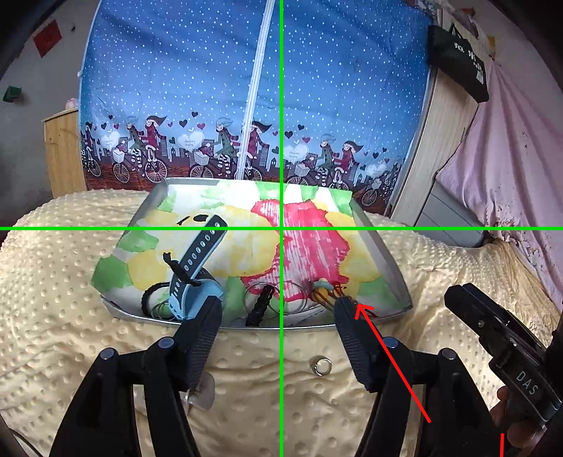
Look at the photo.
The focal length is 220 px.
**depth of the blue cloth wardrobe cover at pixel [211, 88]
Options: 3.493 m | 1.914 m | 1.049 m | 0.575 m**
0.575 m

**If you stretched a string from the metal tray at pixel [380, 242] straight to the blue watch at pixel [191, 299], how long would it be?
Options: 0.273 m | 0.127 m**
0.273 m

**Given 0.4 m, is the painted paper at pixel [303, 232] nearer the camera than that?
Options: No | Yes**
Yes

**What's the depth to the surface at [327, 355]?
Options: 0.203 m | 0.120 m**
0.203 m

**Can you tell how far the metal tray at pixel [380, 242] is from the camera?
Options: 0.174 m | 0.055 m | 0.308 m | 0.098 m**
0.308 m

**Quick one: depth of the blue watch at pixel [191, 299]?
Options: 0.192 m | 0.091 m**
0.192 m

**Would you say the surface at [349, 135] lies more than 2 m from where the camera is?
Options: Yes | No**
No

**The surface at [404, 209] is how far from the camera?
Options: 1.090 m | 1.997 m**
1.090 m

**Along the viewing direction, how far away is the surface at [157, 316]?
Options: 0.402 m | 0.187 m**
0.187 m

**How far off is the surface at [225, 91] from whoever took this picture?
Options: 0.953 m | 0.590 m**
0.590 m

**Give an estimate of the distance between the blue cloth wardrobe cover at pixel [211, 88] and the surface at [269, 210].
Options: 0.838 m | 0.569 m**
0.569 m

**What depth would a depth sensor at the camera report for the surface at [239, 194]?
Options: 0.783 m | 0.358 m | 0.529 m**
0.358 m

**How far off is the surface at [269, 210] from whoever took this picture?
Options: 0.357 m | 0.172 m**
0.357 m

